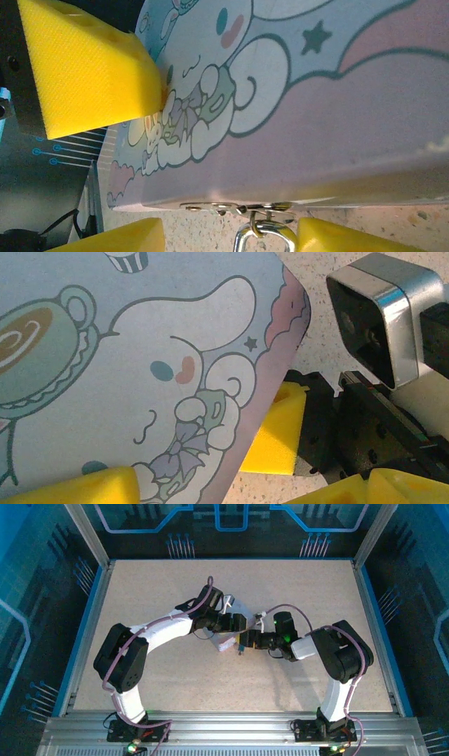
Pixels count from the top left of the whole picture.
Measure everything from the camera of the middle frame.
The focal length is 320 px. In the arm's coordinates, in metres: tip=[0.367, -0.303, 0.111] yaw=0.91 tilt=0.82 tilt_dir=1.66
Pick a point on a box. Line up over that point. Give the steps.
Box: at (108, 336)
Where the gripper would land: (211, 467)
Gap right in the image ≈ -0.036 m
Gap up in the image ≈ 0.043 m
Image right, in the arm's axes = (cos(yaw), sin(yaw)) = (cos(0.91), sin(0.91)) = (0.614, 0.790)
Image up, in the arm's axes = (-sin(yaw), cos(yaw)) = (-0.790, 0.614)
Move = gap right × image right + gap up × image up = -0.036 × (0.614, 0.790) + 0.043 × (-0.790, 0.614) = (-0.056, -0.002) m
New position = tip + move = (0.367, -0.303) + (-0.056, -0.002) = (0.311, -0.305) m
Distance to move = √((-0.056)² + (-0.002)²) = 0.056 m
Lined up already (within 0.02 m)? 0.056 ≥ 0.02, so no
